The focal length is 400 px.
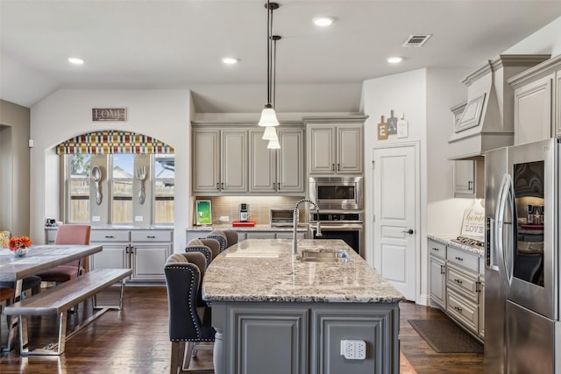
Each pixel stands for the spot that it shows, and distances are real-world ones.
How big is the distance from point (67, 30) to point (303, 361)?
3.61 m

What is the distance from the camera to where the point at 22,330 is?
342 centimetres

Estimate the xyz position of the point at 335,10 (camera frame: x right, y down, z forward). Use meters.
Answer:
(0.46, -1.48, 3.34)

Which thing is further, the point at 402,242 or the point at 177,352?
the point at 402,242

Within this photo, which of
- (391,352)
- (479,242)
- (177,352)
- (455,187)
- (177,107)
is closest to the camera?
(391,352)

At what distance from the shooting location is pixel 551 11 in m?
3.32

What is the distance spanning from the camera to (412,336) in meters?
3.84

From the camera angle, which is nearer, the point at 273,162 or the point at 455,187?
the point at 455,187

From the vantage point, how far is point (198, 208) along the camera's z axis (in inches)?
237

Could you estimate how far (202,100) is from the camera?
19.7ft

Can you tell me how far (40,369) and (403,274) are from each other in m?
4.00

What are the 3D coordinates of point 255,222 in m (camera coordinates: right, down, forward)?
(-0.39, 0.55, 6.19)

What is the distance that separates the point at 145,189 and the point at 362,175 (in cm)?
332

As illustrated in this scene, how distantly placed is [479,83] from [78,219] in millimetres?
5801

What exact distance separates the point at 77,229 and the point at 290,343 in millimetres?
3950

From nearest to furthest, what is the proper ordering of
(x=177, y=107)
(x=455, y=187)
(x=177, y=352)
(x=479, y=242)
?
(x=177, y=352) < (x=479, y=242) < (x=455, y=187) < (x=177, y=107)

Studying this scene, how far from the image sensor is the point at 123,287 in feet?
15.4

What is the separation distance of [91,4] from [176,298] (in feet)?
8.08

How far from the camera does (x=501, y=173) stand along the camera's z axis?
2.74 m

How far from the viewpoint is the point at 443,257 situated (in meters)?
4.35

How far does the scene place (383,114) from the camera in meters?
5.31

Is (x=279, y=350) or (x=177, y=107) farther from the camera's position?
(x=177, y=107)

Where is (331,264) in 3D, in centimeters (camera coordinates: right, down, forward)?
(38, 57, 295)
